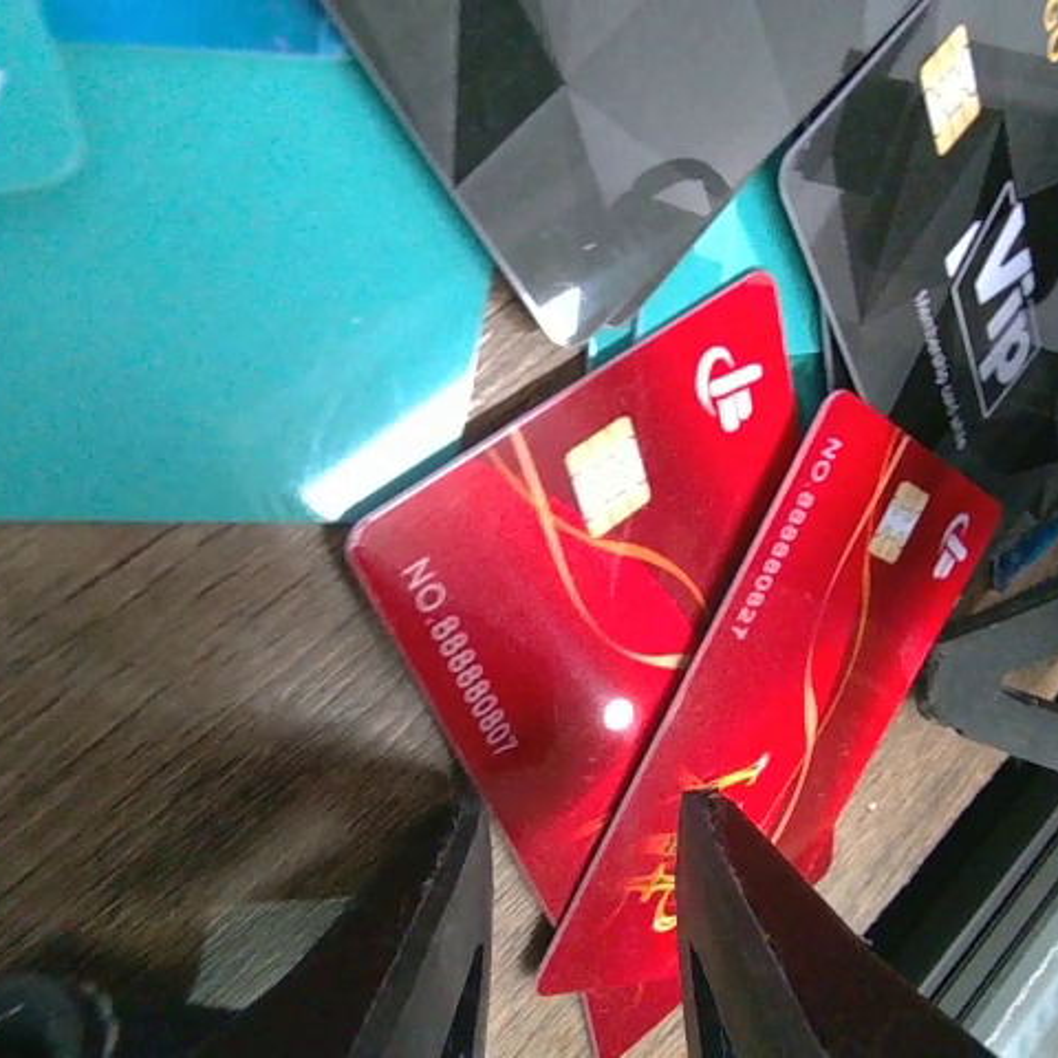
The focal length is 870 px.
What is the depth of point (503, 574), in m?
0.084
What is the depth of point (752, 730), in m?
0.117
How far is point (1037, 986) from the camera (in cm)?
26.9
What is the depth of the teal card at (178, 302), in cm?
5.9
